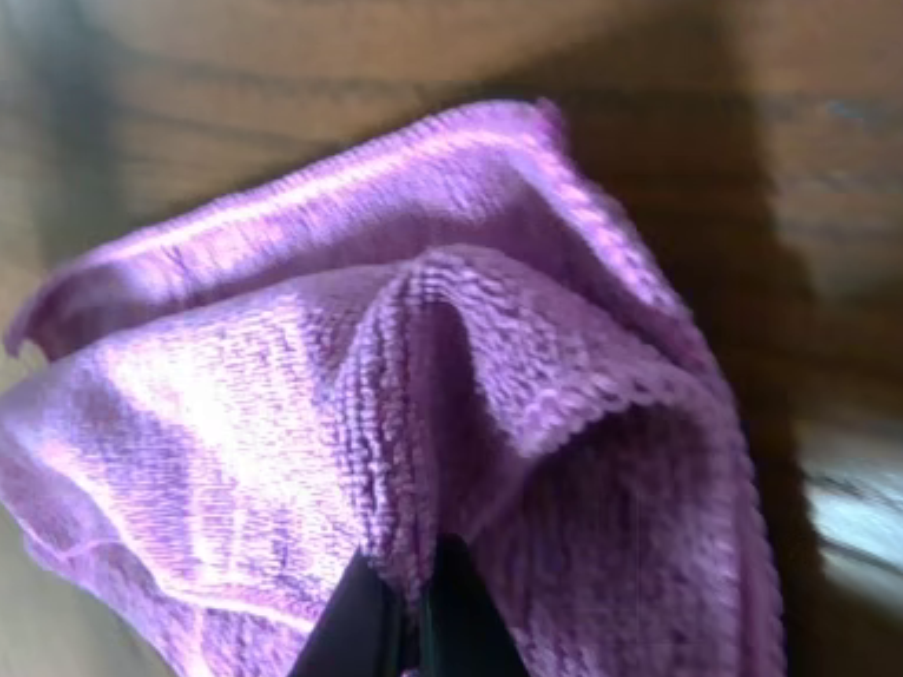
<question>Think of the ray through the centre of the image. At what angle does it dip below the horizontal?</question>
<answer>around 39 deg</answer>
